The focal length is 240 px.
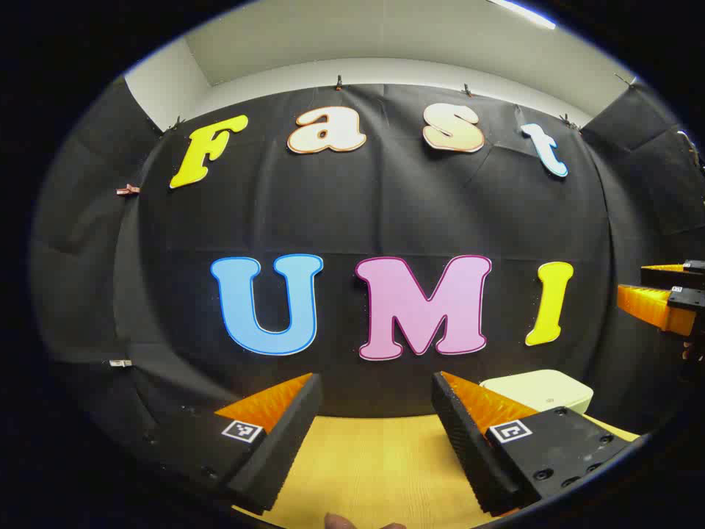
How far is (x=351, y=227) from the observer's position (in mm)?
580

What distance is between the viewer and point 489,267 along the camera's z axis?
55.2 cm

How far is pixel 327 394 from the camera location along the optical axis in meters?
0.579

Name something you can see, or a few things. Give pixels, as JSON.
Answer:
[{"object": "table", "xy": [371, 463]}]

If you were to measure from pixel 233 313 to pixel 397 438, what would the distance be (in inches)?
25.00

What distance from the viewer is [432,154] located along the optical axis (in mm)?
578

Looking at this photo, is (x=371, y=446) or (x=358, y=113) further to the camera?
(x=358, y=113)

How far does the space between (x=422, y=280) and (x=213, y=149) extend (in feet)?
2.750

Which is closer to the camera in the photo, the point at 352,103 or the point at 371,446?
the point at 371,446

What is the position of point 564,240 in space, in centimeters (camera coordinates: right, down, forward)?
(67.7, -9.7, 52.3)

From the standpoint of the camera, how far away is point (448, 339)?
1.812 ft

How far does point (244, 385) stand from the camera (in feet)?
1.924

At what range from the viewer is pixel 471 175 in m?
0.569

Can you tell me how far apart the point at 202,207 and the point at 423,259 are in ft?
2.223

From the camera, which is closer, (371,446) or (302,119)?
(371,446)

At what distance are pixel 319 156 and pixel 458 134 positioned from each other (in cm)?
43.9

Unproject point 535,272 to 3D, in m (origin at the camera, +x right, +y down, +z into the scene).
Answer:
(0.533, 0.021, 0.534)

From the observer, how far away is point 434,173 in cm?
57.7
